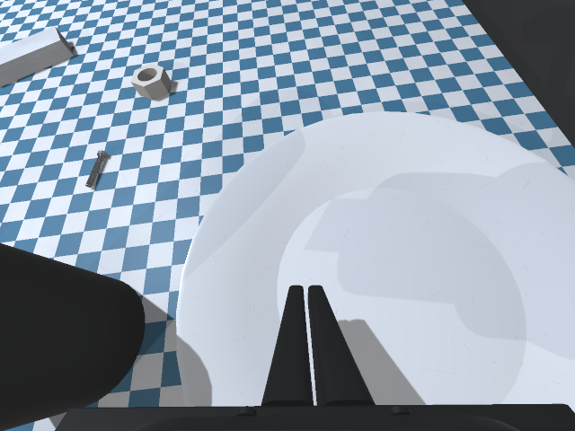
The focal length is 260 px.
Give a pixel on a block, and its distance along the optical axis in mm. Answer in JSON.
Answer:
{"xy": [32, 55], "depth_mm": 246}

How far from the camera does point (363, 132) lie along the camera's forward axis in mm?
167

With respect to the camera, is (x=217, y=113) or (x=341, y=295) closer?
(x=341, y=295)

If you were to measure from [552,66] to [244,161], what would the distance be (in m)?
0.449

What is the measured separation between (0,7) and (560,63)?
71.5 centimetres

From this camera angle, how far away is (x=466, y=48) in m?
0.220

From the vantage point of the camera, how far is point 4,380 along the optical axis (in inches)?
3.09

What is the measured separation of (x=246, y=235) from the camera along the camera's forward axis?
14.8cm

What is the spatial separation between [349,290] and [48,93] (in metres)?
0.313

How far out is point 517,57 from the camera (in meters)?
0.398

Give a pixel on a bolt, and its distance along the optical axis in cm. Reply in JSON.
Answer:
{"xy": [96, 168], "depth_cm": 19.1}

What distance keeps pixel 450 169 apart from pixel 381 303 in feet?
0.302

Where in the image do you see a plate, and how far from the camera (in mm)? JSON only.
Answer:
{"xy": [393, 262], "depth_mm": 144}

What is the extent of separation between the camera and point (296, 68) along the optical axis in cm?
22.7

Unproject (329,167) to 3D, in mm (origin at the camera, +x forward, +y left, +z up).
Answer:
(166, -27, 31)

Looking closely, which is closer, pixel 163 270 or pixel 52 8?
pixel 163 270

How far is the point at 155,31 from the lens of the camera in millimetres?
270

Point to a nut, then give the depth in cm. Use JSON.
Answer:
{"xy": [153, 85], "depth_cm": 21.5}

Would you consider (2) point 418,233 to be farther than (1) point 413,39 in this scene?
No

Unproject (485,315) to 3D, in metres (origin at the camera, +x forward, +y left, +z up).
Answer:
(0.129, -0.098, -0.050)

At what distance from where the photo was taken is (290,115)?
203mm
